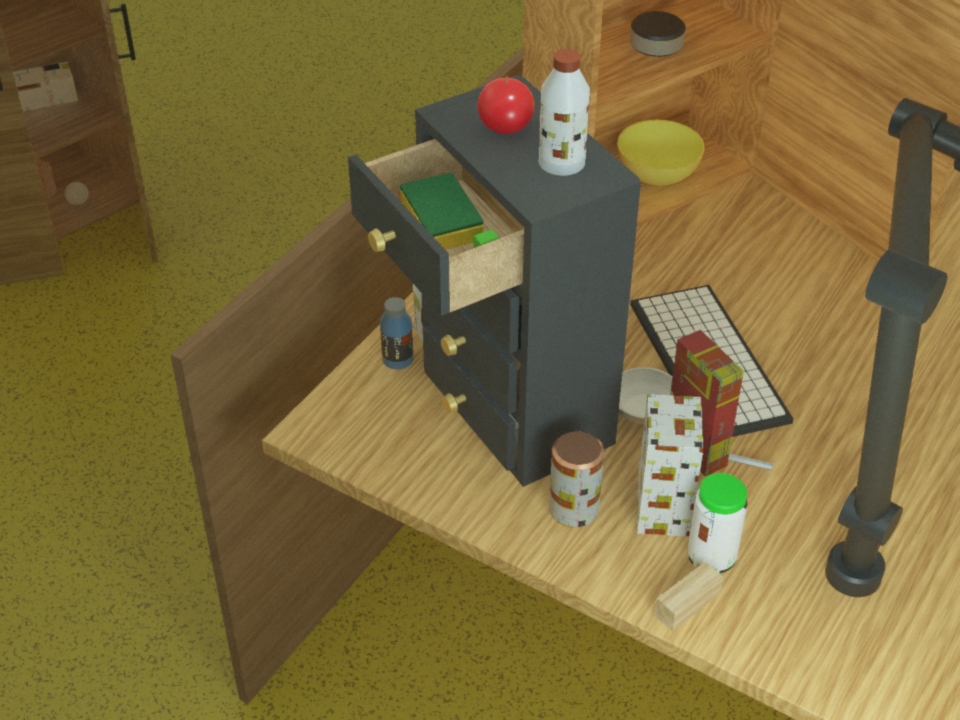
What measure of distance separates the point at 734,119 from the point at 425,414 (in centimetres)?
80.0

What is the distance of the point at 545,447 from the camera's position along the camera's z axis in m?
1.930

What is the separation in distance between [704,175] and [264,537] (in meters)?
0.953

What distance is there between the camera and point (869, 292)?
140.5 cm

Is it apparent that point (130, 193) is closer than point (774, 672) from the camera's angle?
No

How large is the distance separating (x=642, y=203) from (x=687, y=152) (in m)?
0.140

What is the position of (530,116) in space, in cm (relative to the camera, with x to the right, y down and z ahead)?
(6.1, -29.4, 175.4)

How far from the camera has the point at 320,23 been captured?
425.3cm

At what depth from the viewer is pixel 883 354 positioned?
1476 millimetres

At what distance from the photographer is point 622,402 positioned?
2.065 meters

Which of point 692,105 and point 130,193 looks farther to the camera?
point 130,193

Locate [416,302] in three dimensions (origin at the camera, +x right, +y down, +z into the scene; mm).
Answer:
(-93, -85, 2136)

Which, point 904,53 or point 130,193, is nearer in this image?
point 904,53

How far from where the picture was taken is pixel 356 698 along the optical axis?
8.485ft

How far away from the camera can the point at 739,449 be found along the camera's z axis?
2010 mm

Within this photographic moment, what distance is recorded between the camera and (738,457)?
78.24 inches

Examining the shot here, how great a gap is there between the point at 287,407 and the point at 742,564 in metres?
0.797
